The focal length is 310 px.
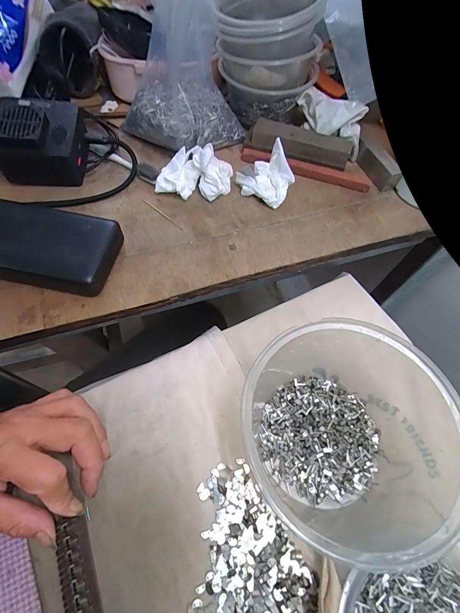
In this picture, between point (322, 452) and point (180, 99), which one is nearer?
point (322, 452)

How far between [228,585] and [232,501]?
0.152 feet

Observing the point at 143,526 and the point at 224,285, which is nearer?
the point at 143,526

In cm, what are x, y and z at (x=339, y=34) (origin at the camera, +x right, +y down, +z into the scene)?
(11.6, -28.9, 33.1)

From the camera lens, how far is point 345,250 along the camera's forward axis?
31.6 centimetres

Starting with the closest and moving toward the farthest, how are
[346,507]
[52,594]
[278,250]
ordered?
[52,594] < [346,507] < [278,250]

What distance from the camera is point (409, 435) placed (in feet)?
0.887

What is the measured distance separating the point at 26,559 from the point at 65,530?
39 mm

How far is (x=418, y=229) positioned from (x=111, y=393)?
1.125 feet

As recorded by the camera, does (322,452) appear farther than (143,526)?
Yes

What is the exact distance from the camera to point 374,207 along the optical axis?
1.128 feet

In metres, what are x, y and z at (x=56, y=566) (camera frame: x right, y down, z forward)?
(-0.113, 0.169, 0.205)

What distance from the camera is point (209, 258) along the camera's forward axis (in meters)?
0.301

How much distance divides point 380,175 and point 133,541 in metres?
0.405

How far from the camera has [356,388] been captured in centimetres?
28.9

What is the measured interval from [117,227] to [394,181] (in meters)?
0.298

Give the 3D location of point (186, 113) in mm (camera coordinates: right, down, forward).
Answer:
(-47, -208, 334)

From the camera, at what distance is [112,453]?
24.1cm

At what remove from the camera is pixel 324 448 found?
0.832ft

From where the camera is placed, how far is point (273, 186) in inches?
12.86

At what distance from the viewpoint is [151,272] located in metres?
0.290

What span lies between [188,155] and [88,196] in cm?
11.5

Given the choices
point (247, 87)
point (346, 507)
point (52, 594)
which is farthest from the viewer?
point (247, 87)
